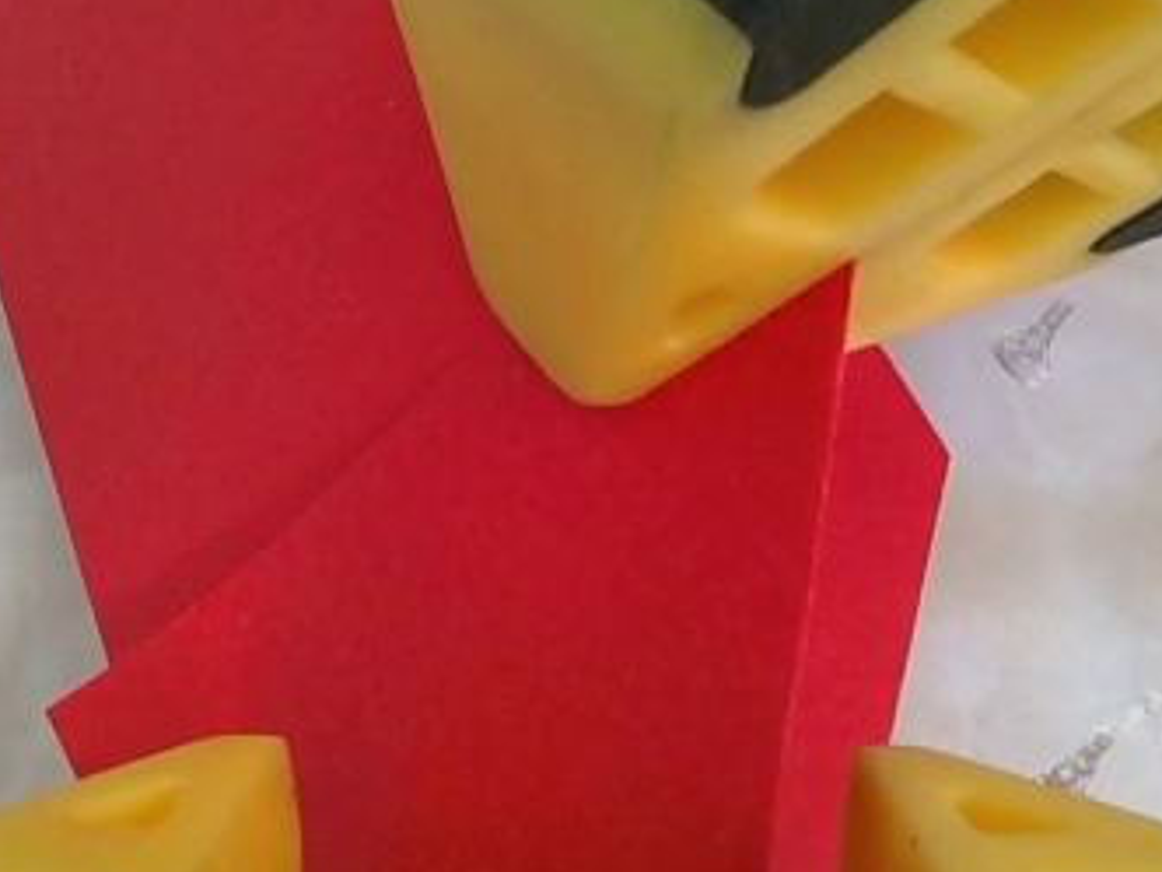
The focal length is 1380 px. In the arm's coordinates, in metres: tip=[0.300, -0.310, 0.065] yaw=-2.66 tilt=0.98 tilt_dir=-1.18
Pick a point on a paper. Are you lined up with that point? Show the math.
Paper: at (446, 614)
Spot straight below the gripper: (573, 812)
Offset right in the picture ≈ -0.010 m
Offset up in the picture ≈ 0.014 m
Picture right, in the arm's axes = (cos(yaw), sin(yaw)) = (cos(-2.66), sin(-2.66)) = (-0.886, -0.463)
Picture up, in the arm's axes = (-sin(yaw), cos(yaw)) = (0.463, -0.886)
Move = offset right * picture right + offset up * picture up = -0.010 * (-0.886, -0.463) + 0.014 * (0.463, -0.886) = (0.015, -0.008) m
Goal = tip + move = (0.300, -0.310) + (0.015, -0.008) = (0.315, -0.318) m
Length of the move = sqrt(0.015^2 + (-0.008)^2) = 0.017 m
Lined up (within 0.02 m)? 0.017 < 0.02, so yes
